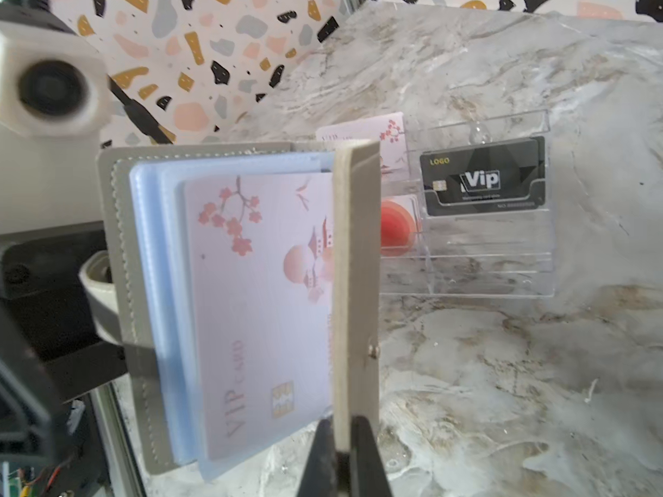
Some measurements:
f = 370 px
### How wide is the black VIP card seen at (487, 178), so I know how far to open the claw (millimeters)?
54 mm

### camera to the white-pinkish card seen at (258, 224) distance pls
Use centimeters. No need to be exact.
11 cm

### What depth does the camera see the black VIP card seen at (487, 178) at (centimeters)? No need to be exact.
30 cm

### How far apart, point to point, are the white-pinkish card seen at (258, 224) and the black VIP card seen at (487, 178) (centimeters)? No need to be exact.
24 cm

